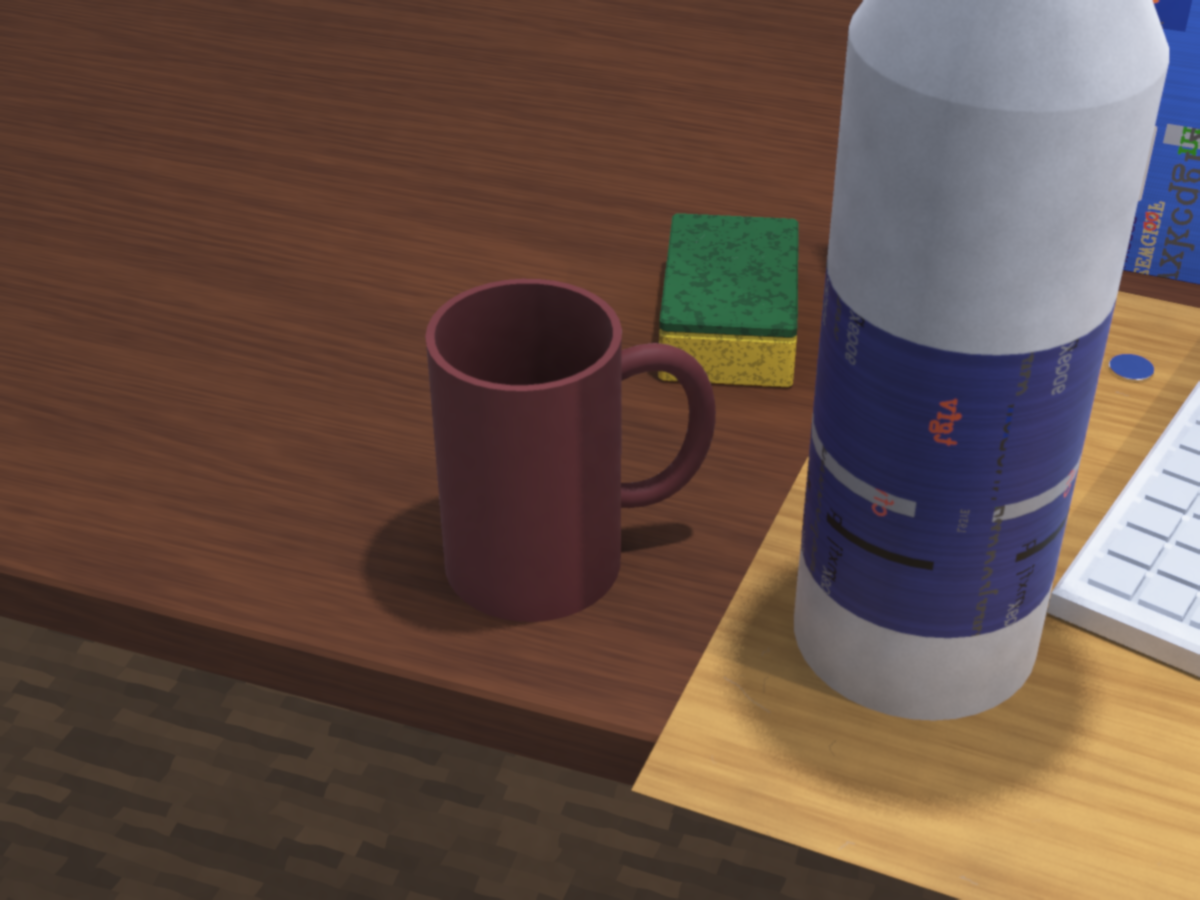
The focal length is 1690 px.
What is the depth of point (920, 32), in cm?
44.8
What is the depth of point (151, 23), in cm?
102.7
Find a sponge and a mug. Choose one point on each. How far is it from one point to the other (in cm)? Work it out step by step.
Sponge: pixel (733, 297), depth ≈ 73.2 cm
Mug: pixel (542, 443), depth ≈ 57.2 cm
Offset in the image plane ≈ 10.0 cm
Depth offset = 73.2 − 57.2 = 16.0 cm
Total distance = √(offset in the image plane² + depth offset²) = √(10.0² + 16.0²) = 18.9 cm
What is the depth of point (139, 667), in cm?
184.1
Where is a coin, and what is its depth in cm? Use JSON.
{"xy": [1131, 368], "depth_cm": 74.2}
